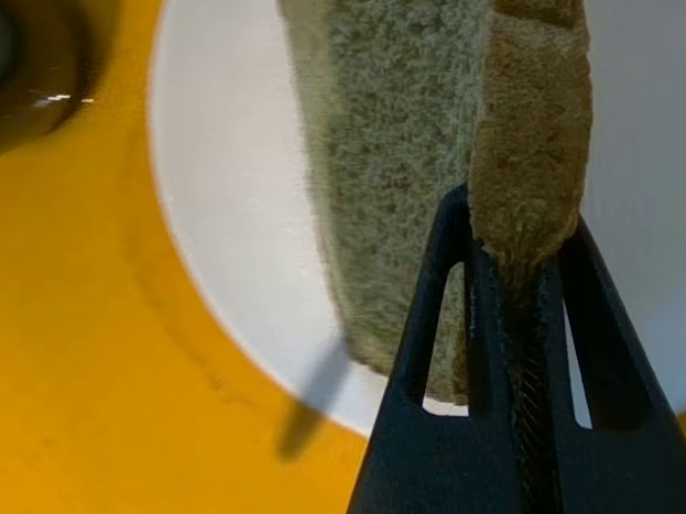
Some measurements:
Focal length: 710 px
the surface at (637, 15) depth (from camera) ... 18.8 cm
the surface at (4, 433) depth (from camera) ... 27.5 cm
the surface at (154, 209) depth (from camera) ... 24.5 cm
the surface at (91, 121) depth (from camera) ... 24.4 cm
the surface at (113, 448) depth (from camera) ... 26.6 cm
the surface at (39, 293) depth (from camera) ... 26.1 cm
